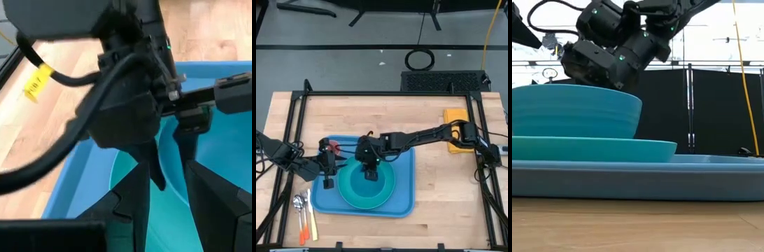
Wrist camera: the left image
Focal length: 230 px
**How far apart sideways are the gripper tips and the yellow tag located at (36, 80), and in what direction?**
Best guess: 3.9 inches to the left.

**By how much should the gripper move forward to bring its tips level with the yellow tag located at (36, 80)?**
That'd be 3.6 inches.

